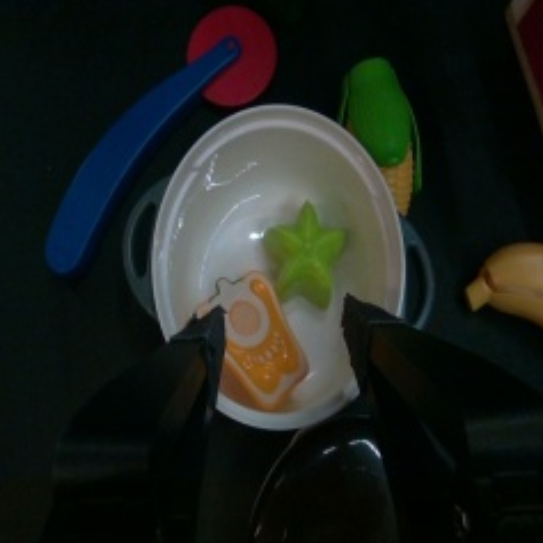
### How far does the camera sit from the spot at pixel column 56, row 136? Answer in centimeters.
25.2 centimeters.

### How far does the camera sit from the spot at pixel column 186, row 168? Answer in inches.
7.3 inches.

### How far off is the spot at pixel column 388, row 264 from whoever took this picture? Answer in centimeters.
17.5 centimeters.

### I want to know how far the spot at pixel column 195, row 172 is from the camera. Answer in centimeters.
19.0 centimeters.

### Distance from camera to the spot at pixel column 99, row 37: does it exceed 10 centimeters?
Yes.

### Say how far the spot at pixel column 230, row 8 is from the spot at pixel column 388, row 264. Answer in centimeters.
19.0 centimeters.

